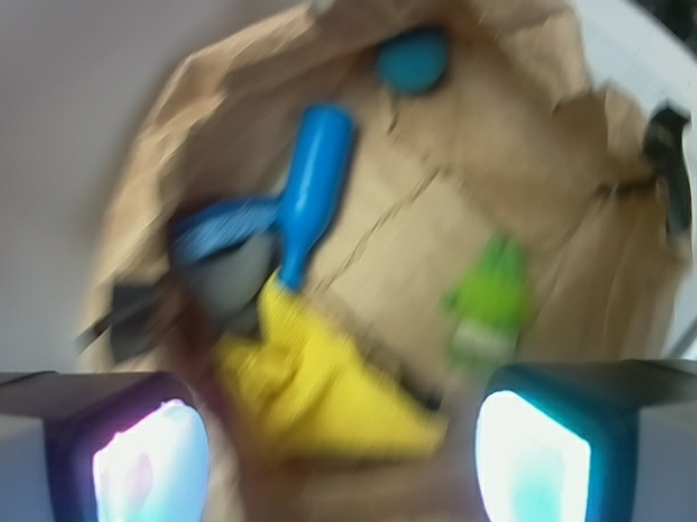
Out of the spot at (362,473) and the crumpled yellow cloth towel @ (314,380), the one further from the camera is the crumpled yellow cloth towel @ (314,380).
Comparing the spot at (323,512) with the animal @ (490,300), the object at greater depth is the animal @ (490,300).
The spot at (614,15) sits twenty-three centimetres from the camera.
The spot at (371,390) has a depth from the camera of twenty-one centimetres.
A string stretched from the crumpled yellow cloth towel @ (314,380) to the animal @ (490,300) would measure eleven centimetres.
